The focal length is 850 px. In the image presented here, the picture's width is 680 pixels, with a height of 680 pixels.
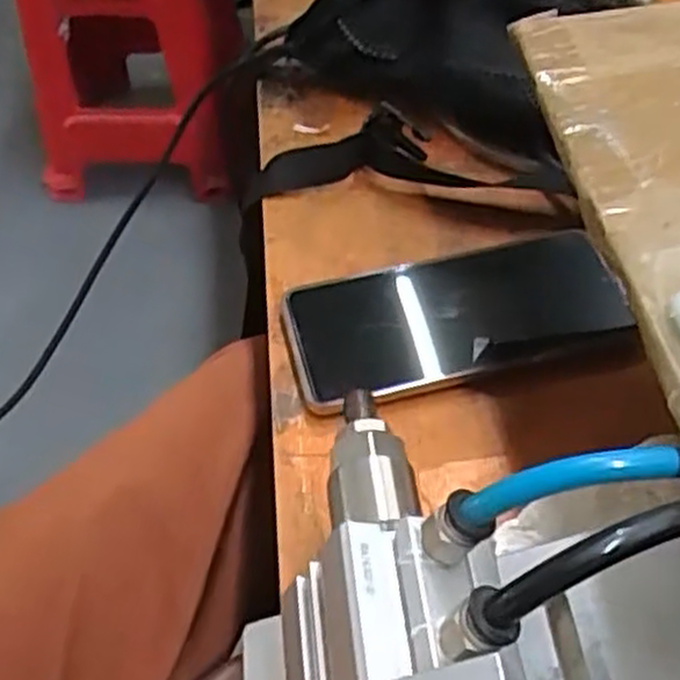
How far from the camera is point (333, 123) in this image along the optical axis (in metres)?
0.535

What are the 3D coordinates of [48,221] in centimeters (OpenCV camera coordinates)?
(-70.3, -28.9, 209.0)

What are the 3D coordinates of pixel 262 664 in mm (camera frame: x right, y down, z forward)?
(-26, 111, 298)

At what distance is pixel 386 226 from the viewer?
18.79 inches

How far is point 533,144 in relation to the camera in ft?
1.589

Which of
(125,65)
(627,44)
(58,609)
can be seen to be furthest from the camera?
(125,65)

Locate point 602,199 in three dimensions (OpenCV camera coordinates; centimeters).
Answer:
(8.6, -4.6, 27.4)

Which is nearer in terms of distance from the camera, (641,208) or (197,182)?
(641,208)

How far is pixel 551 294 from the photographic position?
1.408ft

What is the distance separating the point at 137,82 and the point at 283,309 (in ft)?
5.677

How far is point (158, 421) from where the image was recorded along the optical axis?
47.5cm

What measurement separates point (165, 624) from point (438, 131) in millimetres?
317

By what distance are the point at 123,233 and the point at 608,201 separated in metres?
1.611

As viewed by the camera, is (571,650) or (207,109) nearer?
(571,650)

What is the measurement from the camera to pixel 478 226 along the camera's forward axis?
1.536 ft

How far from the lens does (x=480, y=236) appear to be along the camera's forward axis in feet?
1.492

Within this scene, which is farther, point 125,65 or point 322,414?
point 125,65

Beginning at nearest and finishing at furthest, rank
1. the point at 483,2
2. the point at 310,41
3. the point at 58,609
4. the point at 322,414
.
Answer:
the point at 322,414
the point at 58,609
the point at 483,2
the point at 310,41

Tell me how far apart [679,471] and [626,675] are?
7.7 centimetres

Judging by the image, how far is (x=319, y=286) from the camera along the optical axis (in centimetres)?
43.3

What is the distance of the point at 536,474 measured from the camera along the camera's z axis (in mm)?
216

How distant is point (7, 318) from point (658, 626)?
2.142 meters

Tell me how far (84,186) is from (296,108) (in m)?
1.247
